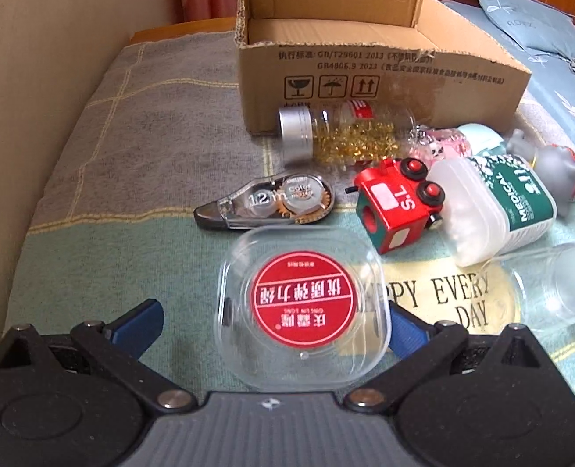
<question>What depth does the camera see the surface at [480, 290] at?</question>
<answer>around 0.177 m</answer>
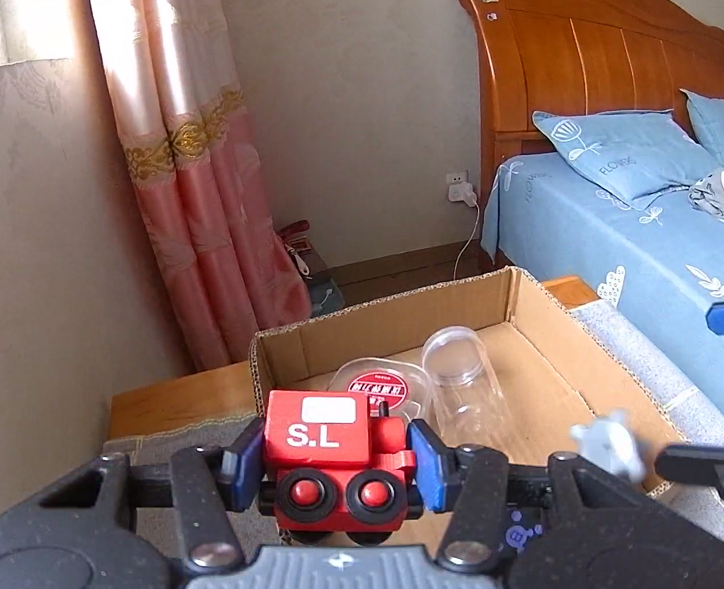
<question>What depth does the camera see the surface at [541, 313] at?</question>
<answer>around 0.362 m</answer>
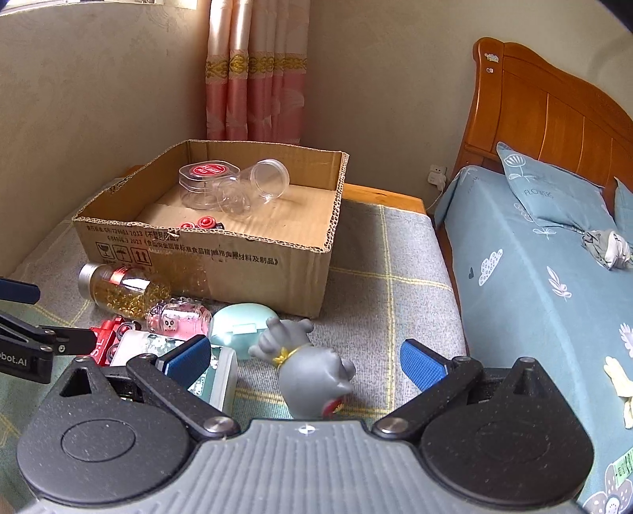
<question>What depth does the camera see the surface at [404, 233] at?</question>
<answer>around 0.383 m</answer>
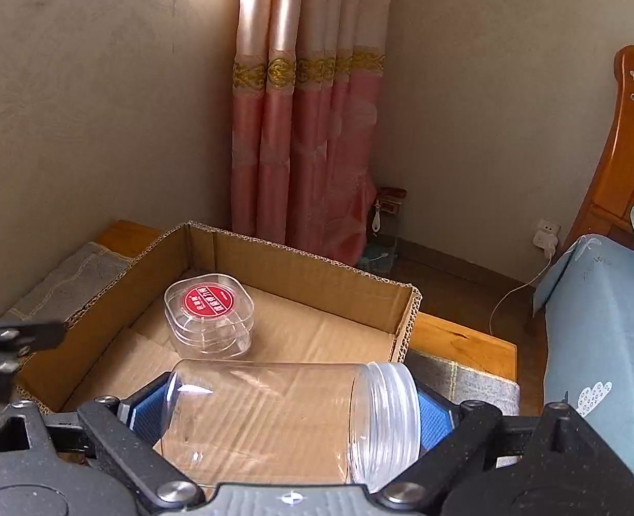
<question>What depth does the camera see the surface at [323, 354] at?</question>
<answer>around 0.348 m</answer>
